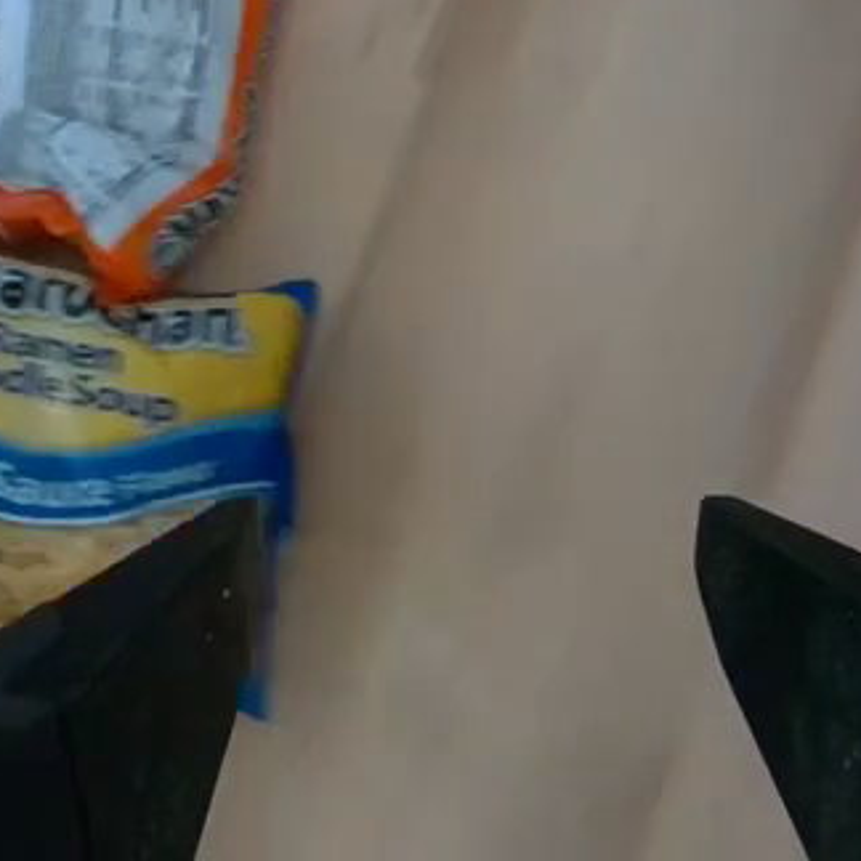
For the TCP to aim directly at the orange-and-white packet at x=67, y=14, the required in-plane correction is 10.1 cm left and 7.2 cm up.
The fingertips would come level with the blue-and-yellow packet at x=25, y=421 after a forward move of 10.3 cm.
Along the tool axis, the orange-and-white packet at x=67, y=14 sits beyond the tool tip by 14.7 cm.
